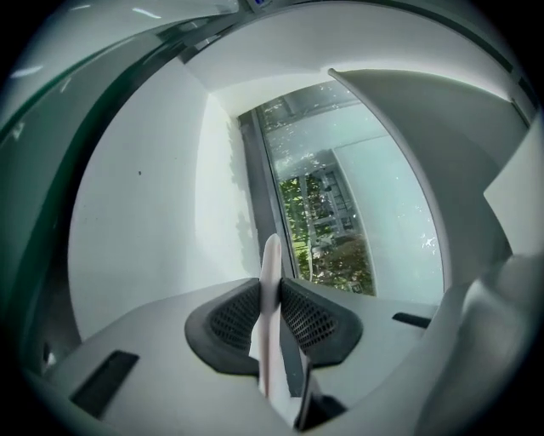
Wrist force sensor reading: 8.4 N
**Quick sanity check: the spot @ column 270, row 280 more than 5 cm out from the camera?**
yes

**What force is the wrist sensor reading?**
The wrist force sensor reads 8.4 N.

**I need the actual distance from the spot @ column 270, row 280 to the spot at pixel column 164, row 169, not the on-screen one. Report lengths in cm.**
15.9 cm

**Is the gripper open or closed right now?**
The gripper looks closed, or nearly so, around a thin pale piece.

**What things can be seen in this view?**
Gripper fingers, a thin pale piece, white surfaces, a window, greenery outside.

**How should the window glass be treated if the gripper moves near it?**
Gently, without knocking it.

**what is distance between the spot at pixel column 171, row 260 and the spot at pixel column 228, row 238
Report lengths in cm.**
9.9 cm

